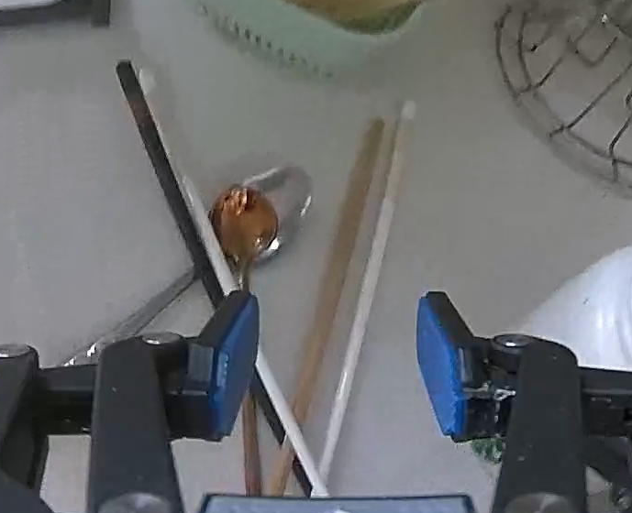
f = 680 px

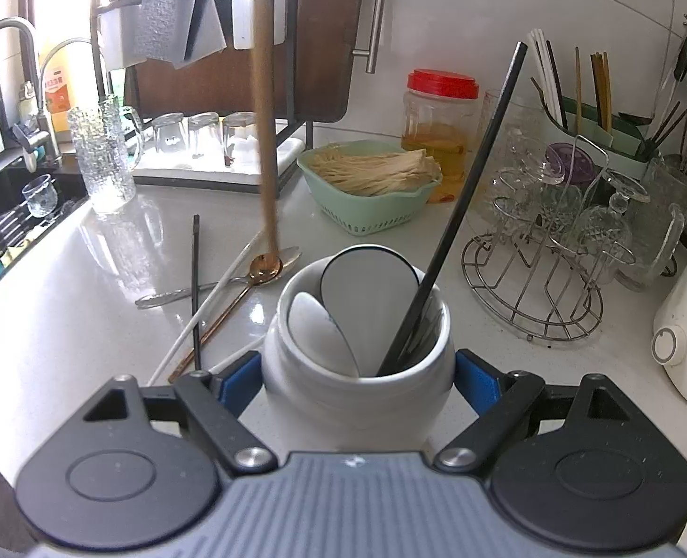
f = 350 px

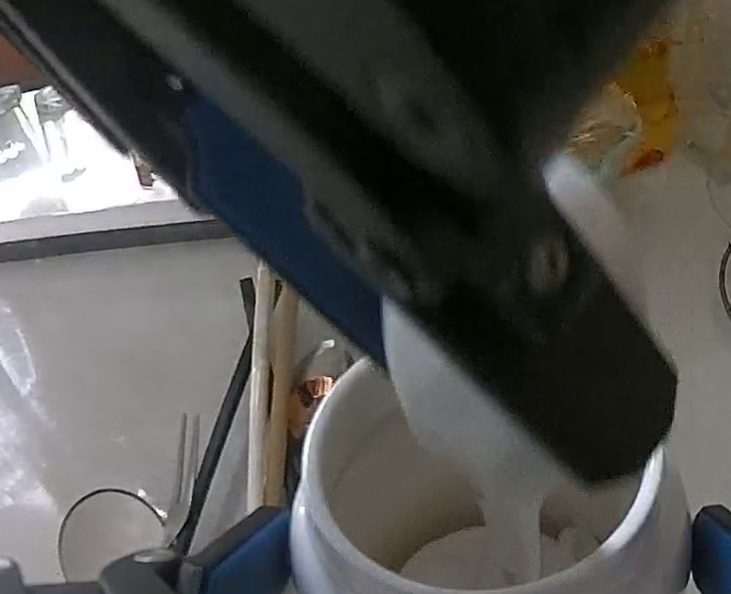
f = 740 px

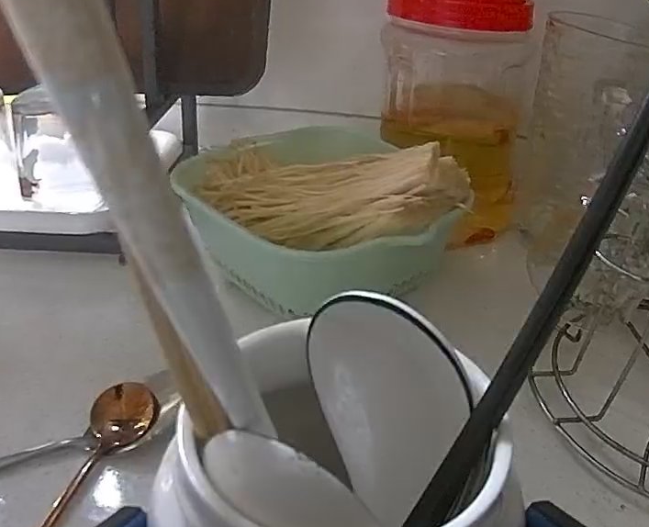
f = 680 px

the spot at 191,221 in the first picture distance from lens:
31.5 cm
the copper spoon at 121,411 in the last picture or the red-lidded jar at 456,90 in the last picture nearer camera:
The copper spoon
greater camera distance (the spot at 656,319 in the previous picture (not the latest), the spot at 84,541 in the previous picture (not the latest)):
The spot at 656,319 in the previous picture (not the latest)
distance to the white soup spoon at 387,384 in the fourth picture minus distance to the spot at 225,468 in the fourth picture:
3.0 cm
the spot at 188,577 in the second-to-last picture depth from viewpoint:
9.3 cm
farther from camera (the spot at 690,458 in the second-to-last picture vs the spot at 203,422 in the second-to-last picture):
The spot at 203,422 in the second-to-last picture
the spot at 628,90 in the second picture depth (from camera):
32.5 cm
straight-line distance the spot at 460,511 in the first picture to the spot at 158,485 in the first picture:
3.1 cm
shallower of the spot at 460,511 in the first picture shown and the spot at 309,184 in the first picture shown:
The spot at 460,511 in the first picture shown
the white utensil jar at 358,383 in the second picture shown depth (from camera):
10.1 cm
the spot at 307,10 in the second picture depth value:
35.7 cm
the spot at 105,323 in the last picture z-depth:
36.1 cm
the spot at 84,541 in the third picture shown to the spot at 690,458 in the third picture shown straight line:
24.7 cm
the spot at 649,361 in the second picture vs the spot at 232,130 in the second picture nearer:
The spot at 649,361 in the second picture
